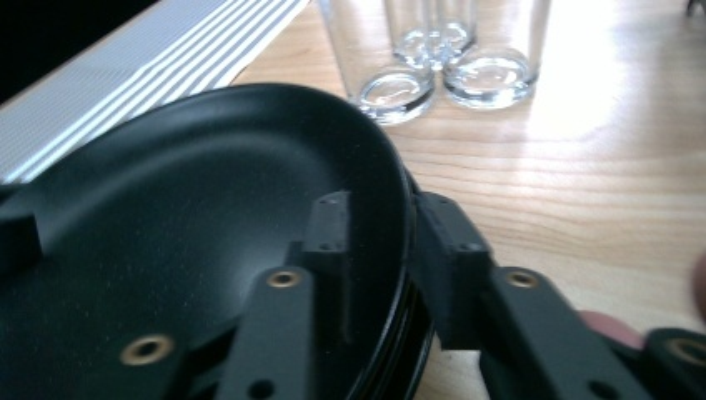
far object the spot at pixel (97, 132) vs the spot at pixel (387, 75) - the spot at pixel (97, 132)
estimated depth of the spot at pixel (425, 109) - 9.0 inches
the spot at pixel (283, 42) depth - 14.0 inches
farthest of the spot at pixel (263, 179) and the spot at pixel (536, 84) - the spot at pixel (536, 84)
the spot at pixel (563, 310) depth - 2.4 inches
